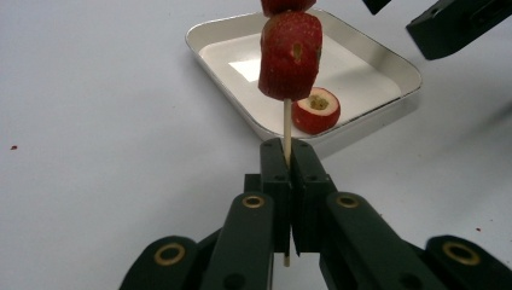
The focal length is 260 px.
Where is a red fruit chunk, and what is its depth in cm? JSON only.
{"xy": [292, 29], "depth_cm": 7.1}
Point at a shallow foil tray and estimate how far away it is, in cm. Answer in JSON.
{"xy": [370, 77], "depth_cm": 22.1}
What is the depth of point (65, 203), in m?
0.129
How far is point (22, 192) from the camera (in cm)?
13.1
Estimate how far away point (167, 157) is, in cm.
15.3
